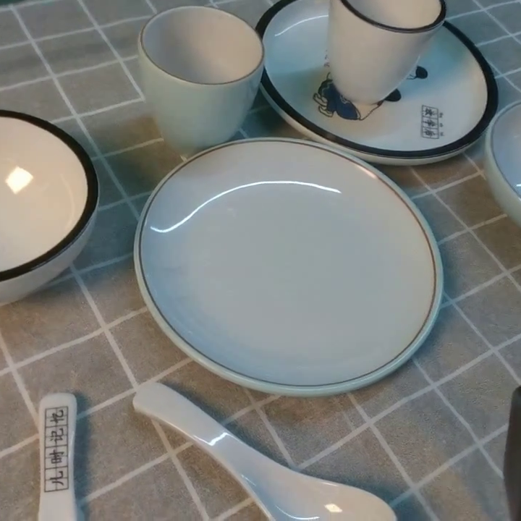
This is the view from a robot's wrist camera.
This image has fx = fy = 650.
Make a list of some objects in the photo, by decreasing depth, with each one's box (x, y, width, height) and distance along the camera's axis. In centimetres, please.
1. white plate: [257, 0, 240, 165], 51.1 cm
2. white cup: [328, 0, 118, 104], 42.9 cm
3. white cup: [138, 7, 126, 148], 41.6 cm
4. white plate: [135, 138, 308, 258], 39.4 cm
5. white ceramic spoon: [133, 382, 263, 139], 31.9 cm
6. white ceramic spoon: [38, 393, 44, 128], 31.7 cm

